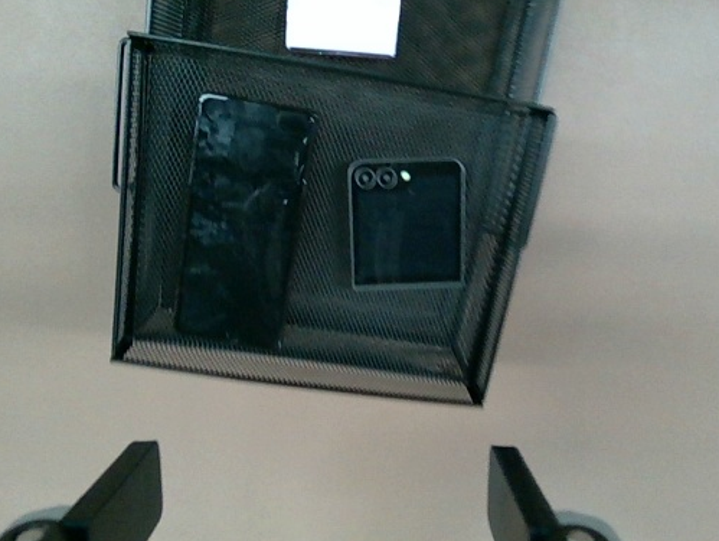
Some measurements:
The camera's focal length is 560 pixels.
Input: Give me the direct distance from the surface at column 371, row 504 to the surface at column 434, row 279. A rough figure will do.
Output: Roughly 32 cm.
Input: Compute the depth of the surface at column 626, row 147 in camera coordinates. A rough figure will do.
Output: Roughly 48 cm.
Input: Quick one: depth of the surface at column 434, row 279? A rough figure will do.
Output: Roughly 36 cm.
